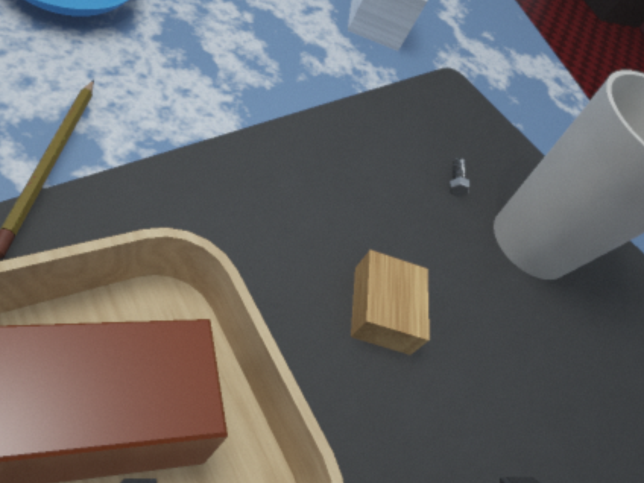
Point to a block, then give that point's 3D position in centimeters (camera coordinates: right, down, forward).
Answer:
[93,401], at (-8.0, 5.6, 18.6)

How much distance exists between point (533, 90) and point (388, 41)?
0.501 feet

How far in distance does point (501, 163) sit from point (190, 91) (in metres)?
0.246

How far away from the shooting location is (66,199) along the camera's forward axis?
11.08 inches

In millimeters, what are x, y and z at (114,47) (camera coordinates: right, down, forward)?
(-137, -127, 361)

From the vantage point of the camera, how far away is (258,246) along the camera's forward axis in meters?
0.313

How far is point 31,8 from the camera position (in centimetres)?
35.2

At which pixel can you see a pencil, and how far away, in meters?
[40,175], 0.275 meters

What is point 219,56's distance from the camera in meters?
0.397

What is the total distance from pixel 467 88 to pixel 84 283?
1.223 feet

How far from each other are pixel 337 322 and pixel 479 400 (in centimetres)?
8.9

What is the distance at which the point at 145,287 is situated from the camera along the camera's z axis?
0.877ft

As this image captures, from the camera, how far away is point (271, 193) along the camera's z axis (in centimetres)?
34.0

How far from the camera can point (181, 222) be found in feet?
0.991

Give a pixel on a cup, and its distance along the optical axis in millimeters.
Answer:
(615, 176), 315 millimeters

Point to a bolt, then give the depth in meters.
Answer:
[457,181], 0.400 meters

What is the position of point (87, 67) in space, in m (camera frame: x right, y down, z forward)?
(-0.147, -0.109, 0.341)

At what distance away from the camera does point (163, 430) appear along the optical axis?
0.623 feet
